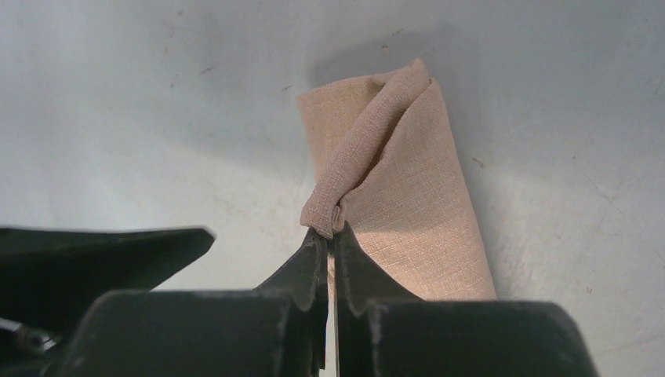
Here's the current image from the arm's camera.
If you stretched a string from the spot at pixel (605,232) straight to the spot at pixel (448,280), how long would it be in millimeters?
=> About 76 mm.
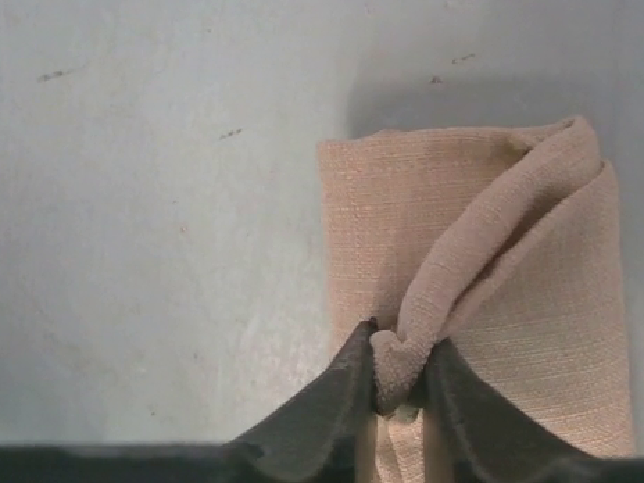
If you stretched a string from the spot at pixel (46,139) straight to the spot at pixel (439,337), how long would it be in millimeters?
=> About 141 mm.
